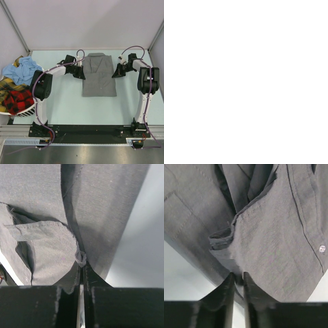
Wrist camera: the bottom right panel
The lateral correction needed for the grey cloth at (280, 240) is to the right.
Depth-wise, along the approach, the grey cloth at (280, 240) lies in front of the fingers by 7.4 cm.
